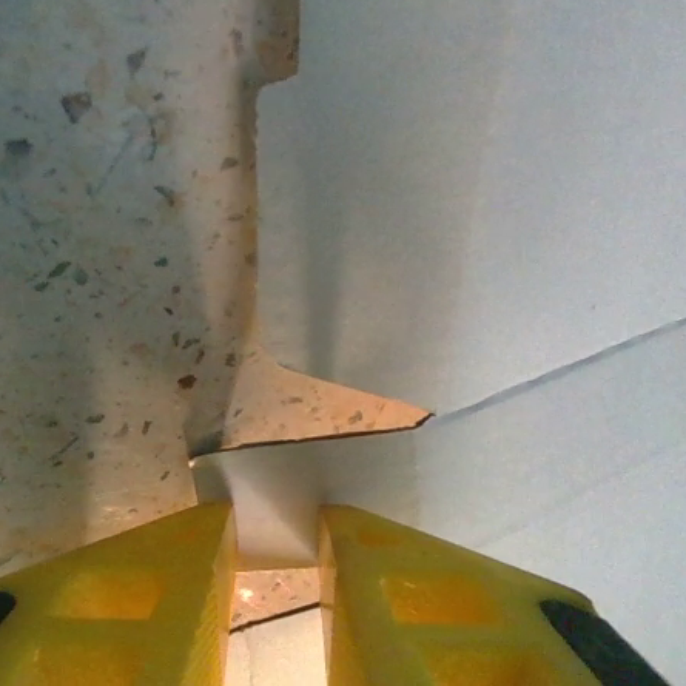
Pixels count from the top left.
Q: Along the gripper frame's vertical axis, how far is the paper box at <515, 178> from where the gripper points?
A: up: 5.0 centimetres
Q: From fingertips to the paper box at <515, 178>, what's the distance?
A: approx. 6.6 centimetres
